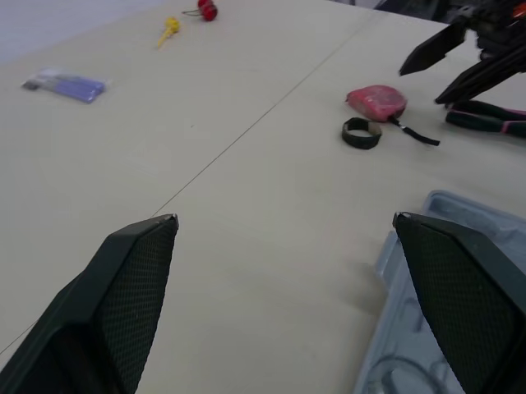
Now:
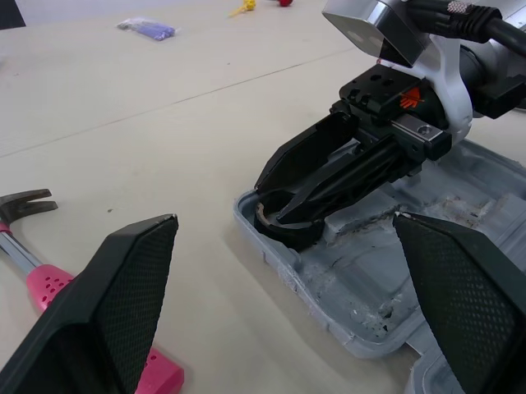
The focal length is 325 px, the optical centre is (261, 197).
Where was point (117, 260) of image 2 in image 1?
on the gripper
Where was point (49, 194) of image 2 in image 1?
out of view
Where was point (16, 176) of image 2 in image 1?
out of view
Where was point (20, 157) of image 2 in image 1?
out of view
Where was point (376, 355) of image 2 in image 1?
out of view
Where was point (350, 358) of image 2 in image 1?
out of view
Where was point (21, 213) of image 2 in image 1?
out of view
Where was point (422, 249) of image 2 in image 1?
on the gripper
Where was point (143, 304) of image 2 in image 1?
on the gripper
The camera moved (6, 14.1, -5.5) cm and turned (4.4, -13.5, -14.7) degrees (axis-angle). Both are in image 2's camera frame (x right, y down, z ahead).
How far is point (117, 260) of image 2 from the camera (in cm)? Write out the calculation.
Same point in image 1: it moves with the camera, so can't triangulate
Depth: about 6.6 cm
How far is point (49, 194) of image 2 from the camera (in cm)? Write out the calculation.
Same point in image 1: out of view, so can't triangulate
Depth: about 22.2 cm
